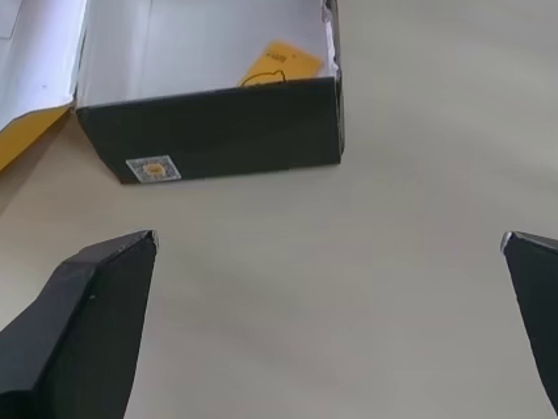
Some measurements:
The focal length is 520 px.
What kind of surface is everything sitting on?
A plain, light beige surface

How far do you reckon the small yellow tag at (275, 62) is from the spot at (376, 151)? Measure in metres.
about 0.071 meters

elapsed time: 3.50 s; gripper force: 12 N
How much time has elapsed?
3.50 s

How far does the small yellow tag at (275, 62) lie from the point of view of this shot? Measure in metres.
about 0.276 meters

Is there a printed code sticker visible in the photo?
Yes, there is a printed code sticker in view.

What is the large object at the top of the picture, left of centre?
An open box, dark outside and white inside

